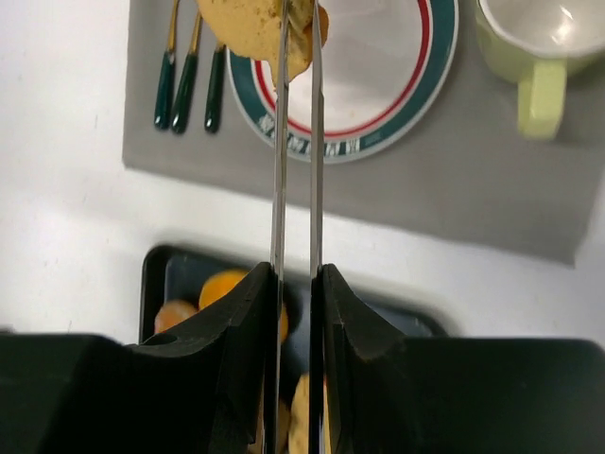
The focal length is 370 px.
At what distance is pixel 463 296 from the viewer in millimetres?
320

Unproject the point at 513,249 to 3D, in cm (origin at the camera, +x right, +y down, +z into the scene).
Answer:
(16.3, 2.0, 29.5)

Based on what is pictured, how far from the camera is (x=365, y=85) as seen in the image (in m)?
0.317

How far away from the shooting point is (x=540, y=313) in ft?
0.982

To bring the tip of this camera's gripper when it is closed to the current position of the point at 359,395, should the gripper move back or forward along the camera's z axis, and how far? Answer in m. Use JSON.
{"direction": "back", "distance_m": 0.097}

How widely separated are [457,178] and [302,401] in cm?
25.7

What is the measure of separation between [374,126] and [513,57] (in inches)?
4.87

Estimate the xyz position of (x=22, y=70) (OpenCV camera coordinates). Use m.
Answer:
(-0.394, -0.210, 0.501)

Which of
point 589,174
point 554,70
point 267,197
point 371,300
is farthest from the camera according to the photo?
point 267,197

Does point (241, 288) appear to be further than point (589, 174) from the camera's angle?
No

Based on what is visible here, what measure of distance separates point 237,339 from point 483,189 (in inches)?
10.56

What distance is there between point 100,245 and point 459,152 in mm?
444

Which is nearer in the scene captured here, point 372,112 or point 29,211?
point 372,112

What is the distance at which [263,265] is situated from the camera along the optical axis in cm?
14.0

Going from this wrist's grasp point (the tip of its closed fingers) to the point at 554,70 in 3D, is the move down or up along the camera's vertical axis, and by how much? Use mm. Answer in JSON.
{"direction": "up", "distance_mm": 99}

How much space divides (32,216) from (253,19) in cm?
49.8

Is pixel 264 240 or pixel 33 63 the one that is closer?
pixel 264 240

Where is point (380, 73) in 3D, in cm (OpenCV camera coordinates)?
(5.8, -12.7, 31.0)

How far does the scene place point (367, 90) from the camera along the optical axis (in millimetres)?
316

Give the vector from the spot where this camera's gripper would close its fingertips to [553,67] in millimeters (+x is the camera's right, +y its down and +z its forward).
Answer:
(132, -101, 41)

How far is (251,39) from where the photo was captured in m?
0.220

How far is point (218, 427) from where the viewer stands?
71mm

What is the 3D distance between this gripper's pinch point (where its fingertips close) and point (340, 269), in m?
0.215

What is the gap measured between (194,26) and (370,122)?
215 mm

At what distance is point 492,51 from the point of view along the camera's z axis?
227mm

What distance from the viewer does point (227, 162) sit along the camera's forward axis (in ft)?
1.260

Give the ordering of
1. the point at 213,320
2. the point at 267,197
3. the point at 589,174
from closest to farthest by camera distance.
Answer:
the point at 213,320 → the point at 589,174 → the point at 267,197
